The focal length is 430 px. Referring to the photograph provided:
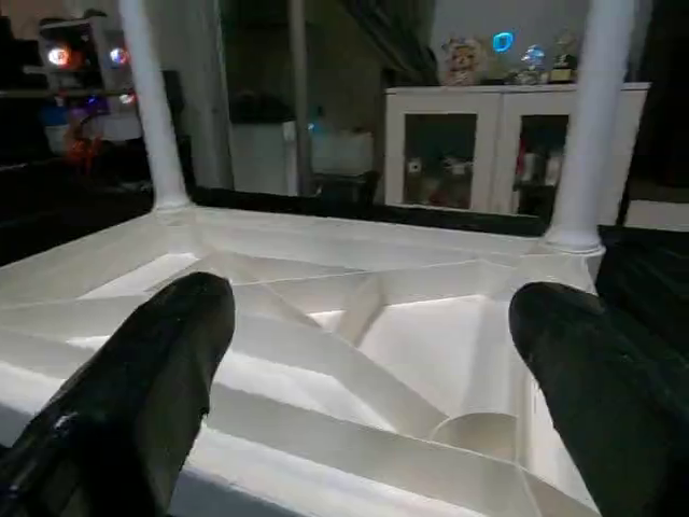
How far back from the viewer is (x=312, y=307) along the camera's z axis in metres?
0.363

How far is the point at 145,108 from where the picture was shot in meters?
0.534

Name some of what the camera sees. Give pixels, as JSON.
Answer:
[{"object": "white cabinet", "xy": [506, 151]}]
